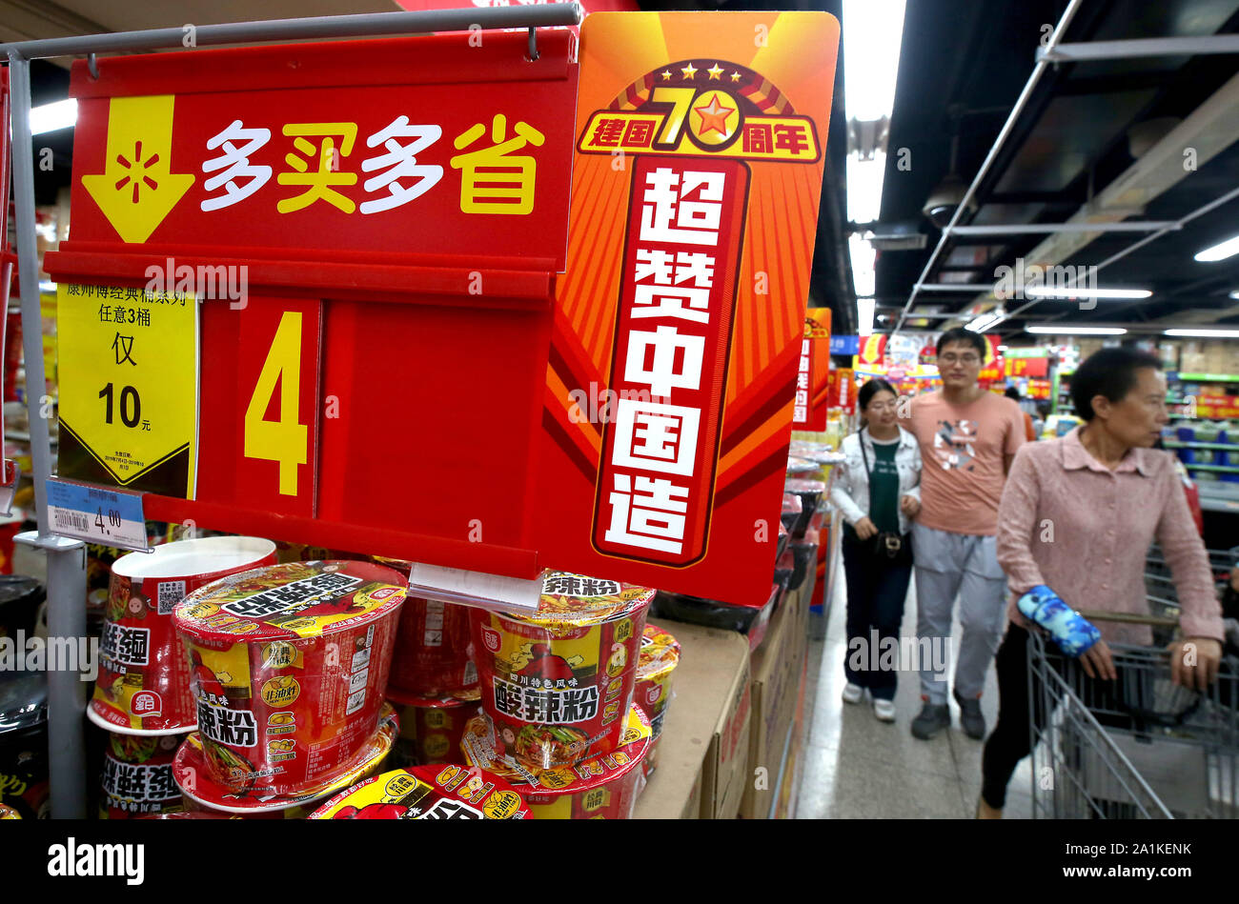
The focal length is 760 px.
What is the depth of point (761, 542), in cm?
35.3
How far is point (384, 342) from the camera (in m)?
0.40
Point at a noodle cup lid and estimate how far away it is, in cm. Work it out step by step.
Position in the image: (289, 602)
Opposite edges: (174, 617), (403, 587)
Size in the image = √((403 - 174)² + (617 - 587)²) = 231 px
True size ≈ 13.8 cm
Distance = focal length × true size / size in the image = 760 × 13.8 / 231 = 45.4 cm
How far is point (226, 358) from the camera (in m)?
0.42
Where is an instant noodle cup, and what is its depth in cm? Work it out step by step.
Position in the image: (289, 670)
Opposite edges: (232, 792), (341, 561)
Size in the image = √((341 - 232)² + (792 - 561)²) = 255 px
True size ≈ 14.3 cm
Distance = focal length × true size / size in the image = 760 × 14.3 / 255 = 42.6 cm
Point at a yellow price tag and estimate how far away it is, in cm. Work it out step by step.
Position in the image: (128, 387)
Opposite edges: (115, 288), (140, 488)
Size in the image = √((140 - 115)² + (488 - 288)²) = 202 px
True size ≈ 11.6 cm
Distance = focal length × true size / size in the image = 760 × 11.6 / 202 = 43.6 cm
